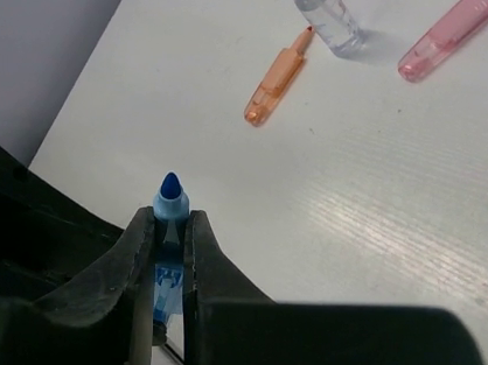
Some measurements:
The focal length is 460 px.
**Question:** sideways move needed to align with the pink highlighter near <475, 8>?
**Answer:** About 228 mm to the right.

**Question:** How far is it from the fingertips to the small blue-capped bottle near <319, 2>?
**Answer:** Close to 287 mm.

**Question:** Which way should I jog the tool to line it up with the orange highlighter near <286, 67>, left or right?
**Answer:** Right, as far as I can tell.

**Question:** camera to the pink highlighter near <475, 8> distance pls
**Answer:** Roughly 356 mm from the viewpoint.

